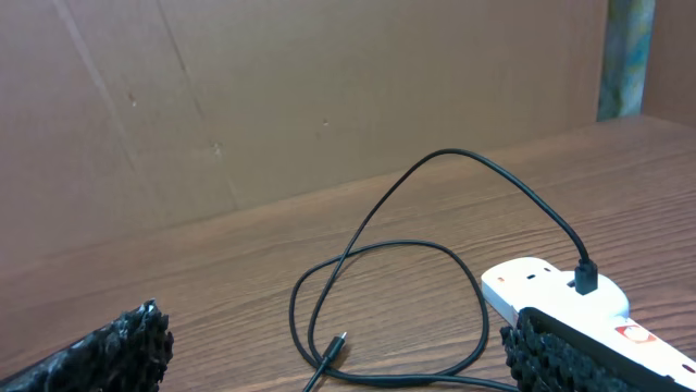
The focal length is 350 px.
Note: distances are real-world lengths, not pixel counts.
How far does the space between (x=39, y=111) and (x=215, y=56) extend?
0.986 feet

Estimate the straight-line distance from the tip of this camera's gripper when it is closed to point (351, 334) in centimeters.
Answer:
25.6

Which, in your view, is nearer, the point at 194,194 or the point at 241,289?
the point at 241,289

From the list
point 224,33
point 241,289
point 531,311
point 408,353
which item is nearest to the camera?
point 531,311

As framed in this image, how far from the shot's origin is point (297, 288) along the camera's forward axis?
40.9cm

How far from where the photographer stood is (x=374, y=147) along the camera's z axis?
62.3 cm

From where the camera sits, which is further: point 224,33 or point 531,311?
point 224,33

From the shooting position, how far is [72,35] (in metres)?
0.521

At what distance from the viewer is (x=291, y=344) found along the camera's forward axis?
0.337 meters

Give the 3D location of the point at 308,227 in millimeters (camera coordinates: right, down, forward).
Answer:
(-55, 50, 536)

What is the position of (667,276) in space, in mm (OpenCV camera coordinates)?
(283, 72, 307)

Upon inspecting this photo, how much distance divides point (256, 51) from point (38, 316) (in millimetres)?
488

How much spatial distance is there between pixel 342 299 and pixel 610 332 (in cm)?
23.1

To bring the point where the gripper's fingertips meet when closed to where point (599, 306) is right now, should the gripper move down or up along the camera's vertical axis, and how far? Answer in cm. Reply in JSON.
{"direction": "down", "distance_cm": 4.0}

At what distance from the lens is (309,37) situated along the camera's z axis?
54.5cm

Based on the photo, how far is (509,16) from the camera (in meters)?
0.553

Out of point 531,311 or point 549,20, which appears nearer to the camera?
point 531,311

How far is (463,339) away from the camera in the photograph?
0.980 ft

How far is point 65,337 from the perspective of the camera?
0.427 meters

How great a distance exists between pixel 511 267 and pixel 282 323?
232 millimetres

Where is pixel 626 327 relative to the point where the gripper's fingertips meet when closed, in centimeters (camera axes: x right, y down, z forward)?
(20.0, 5.9, 15.2)

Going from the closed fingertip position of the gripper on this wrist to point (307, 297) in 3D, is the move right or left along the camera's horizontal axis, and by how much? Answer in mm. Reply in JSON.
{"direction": "left", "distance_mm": 41}

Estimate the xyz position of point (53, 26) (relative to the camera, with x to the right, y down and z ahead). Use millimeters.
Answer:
(-428, -246, 515)

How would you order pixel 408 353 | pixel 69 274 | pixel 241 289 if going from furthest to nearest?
1. pixel 69 274
2. pixel 241 289
3. pixel 408 353

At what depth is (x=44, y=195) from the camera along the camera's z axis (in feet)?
2.017

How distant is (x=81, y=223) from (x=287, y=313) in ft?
1.646

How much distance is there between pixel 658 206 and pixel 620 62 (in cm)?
33.4
